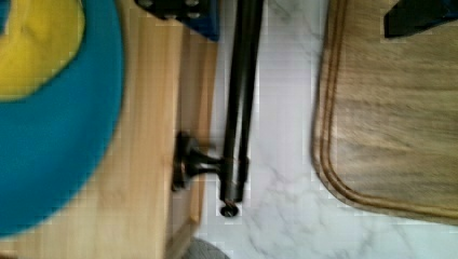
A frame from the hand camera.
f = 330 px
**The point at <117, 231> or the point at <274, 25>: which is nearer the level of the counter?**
point at <274, 25>

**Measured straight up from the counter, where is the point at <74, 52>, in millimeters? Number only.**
137

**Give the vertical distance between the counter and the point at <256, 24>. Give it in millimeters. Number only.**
85

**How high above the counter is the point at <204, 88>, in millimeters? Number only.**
20

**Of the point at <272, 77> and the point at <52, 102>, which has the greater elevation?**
point at <52, 102>

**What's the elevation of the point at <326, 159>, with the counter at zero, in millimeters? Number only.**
15

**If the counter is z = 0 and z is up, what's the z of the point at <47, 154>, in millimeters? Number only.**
133

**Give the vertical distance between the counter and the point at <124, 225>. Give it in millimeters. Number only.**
132

